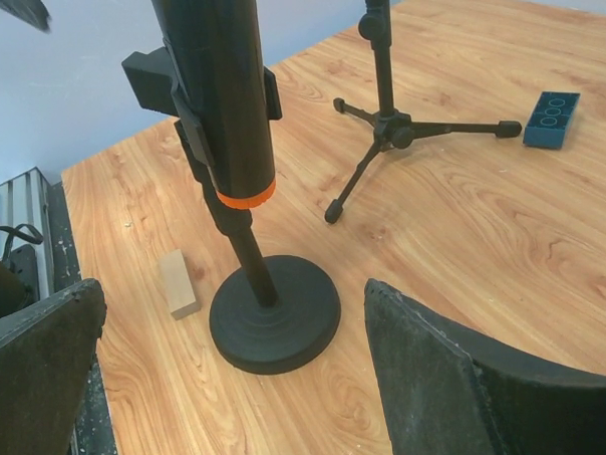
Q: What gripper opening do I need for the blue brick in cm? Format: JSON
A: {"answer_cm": 3.5}
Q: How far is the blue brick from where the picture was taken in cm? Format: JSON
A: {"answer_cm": 39.1}
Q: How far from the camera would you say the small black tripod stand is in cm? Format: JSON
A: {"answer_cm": 42.8}
